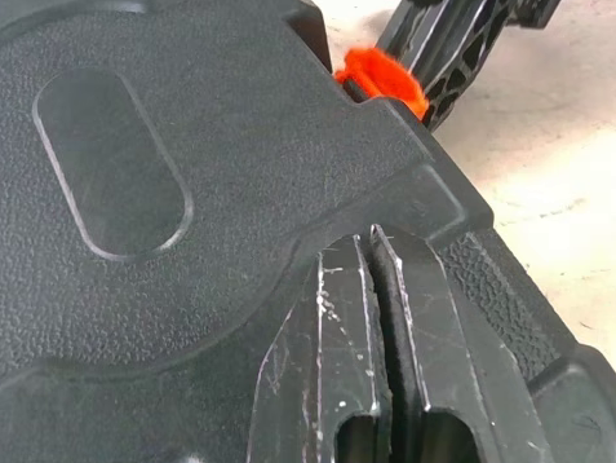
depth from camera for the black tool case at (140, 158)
116 millimetres
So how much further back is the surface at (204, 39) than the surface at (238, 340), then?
40 millimetres
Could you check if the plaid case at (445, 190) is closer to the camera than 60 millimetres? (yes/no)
not visible
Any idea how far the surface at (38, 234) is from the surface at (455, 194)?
97 millimetres
